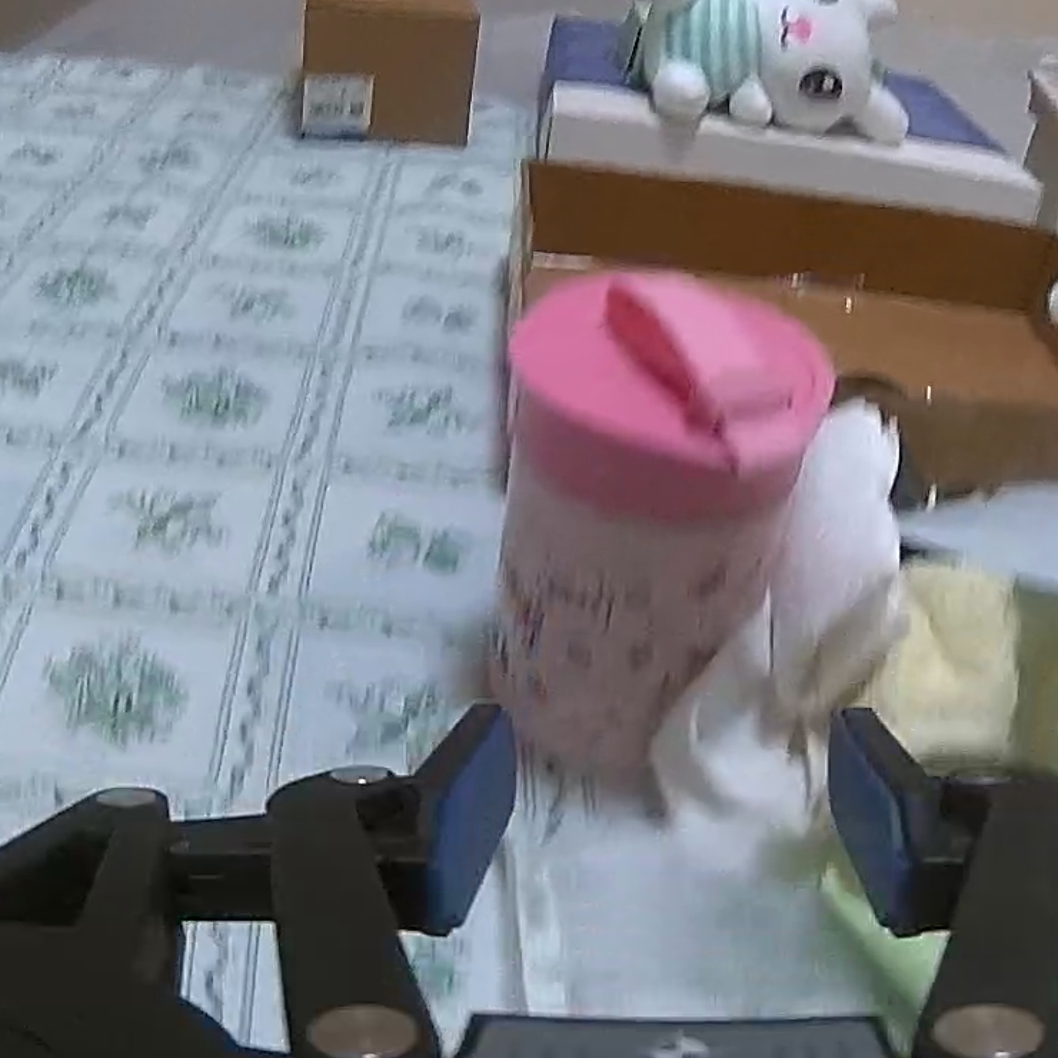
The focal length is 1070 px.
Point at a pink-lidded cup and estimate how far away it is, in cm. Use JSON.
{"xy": [669, 406], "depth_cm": 27.8}
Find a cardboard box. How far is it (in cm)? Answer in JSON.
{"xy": [391, 37], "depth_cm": 67.3}
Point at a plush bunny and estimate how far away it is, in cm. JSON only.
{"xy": [779, 50], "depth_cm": 67.9}
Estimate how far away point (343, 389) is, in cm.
47.4
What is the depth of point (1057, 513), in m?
0.373
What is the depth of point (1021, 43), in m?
1.518
